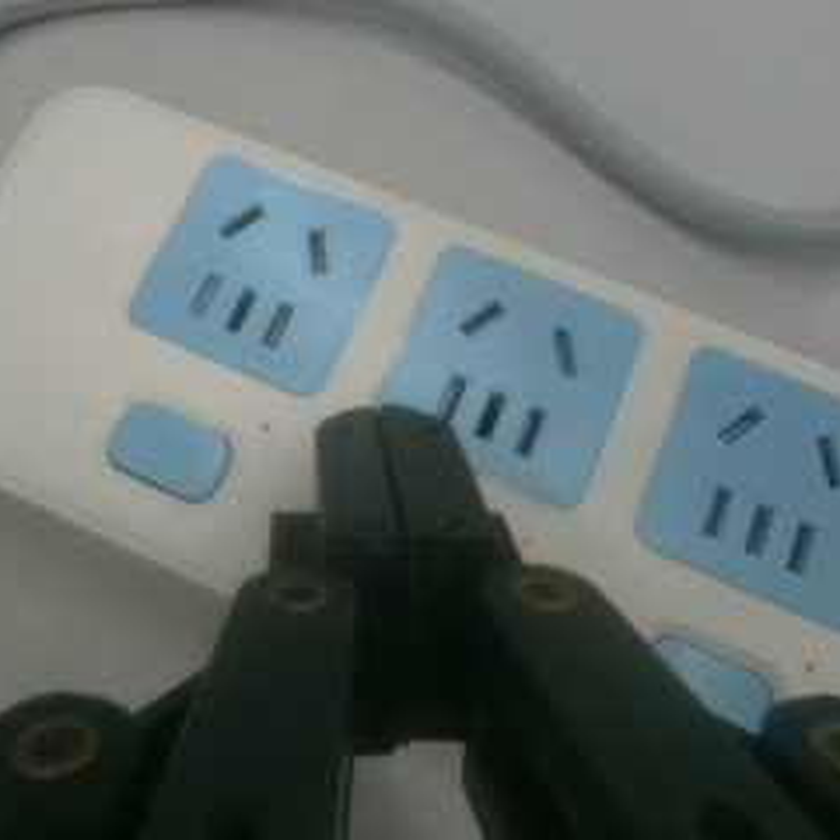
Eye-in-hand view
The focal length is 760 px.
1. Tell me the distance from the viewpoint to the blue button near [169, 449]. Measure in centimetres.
11.5 centimetres
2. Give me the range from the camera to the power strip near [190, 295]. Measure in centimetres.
12.2 centimetres
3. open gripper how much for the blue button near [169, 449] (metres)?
0.011 metres
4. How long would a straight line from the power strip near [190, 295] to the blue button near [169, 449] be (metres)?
0.025 metres
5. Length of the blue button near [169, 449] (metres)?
0.018 metres
